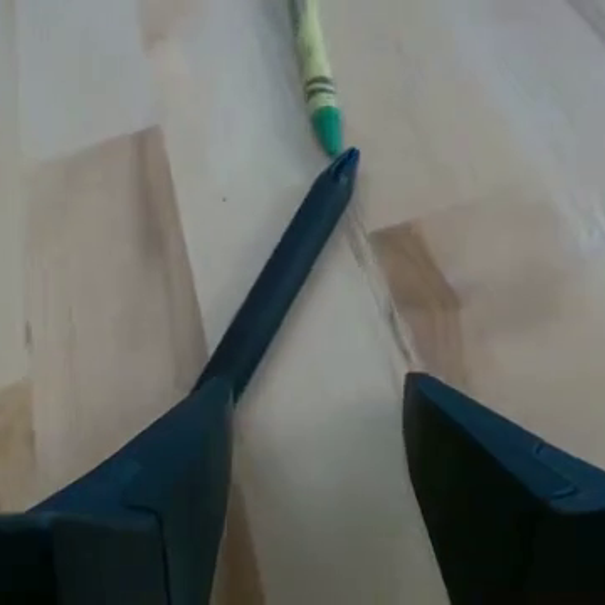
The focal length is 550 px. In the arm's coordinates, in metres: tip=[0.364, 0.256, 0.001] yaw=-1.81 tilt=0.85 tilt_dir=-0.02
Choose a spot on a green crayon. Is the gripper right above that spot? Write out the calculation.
Green crayon: at (313, 76)
Where the gripper would land: (320, 413)
Error right in the picture ≈ 0.003 m
Error up in the picture ≈ 0.094 m
Picture right, in the arm's axes = (cos(yaw), sin(yaw)) = (cos(-1.81), sin(-1.81)) = (-0.237, -0.972)
Picture up, in the arm's axes = (-sin(yaw), cos(yaw)) = (0.972, -0.237)
Move = error right × picture right + error up × picture up = 0.003 × (-0.237, -0.972) + 0.094 × (0.972, -0.237) = (0.091, -0.025) m
Goal = tip + move = (0.364, 0.256) + (0.091, -0.025) = (0.455, 0.231) m
Length of the move = √(0.091² + (-0.025)²) = 0.094 m
Lined up (within 0.02 m)? 0.094 ≥ 0.02, so no
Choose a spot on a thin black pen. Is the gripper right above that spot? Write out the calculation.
Thin black pen: at (279, 286)
Where the gripper would land: (320, 413)
Error right in the picture ≈ -0.007 m
Error up in the picture ≈ 0.029 m
Picture right, in the arm's axes = (cos(yaw), sin(yaw)) = (cos(-1.81), sin(-1.81)) = (-0.237, -0.972)
Picture up, in the arm's axes = (-sin(yaw), cos(yaw)) = (0.972, -0.237)
Move = error right × picture right + error up × picture up = -0.007 × (-0.237, -0.972) + 0.029 × (0.972, -0.237) = (0.030, 0.000) m
Goal = tip + move = (0.364, 0.256) + (0.030, 0.000) = (0.394, 0.256) m
Length of the move = √(0.030² + 0.000²) = 0.030 m
Lined up (within 0.02 m)? 0.030 ≥ 0.02, so no
